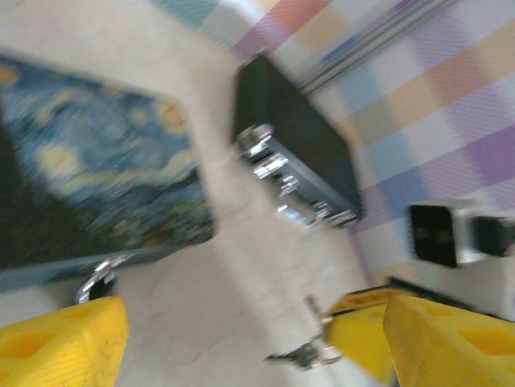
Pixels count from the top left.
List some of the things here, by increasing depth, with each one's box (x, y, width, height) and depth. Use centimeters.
starry night painted box: [0, 55, 213, 234]; 19.3 cm
black metal case: [232, 55, 132, 170]; 44.2 cm
checkered cloth: [155, 0, 360, 271]; 63.8 cm

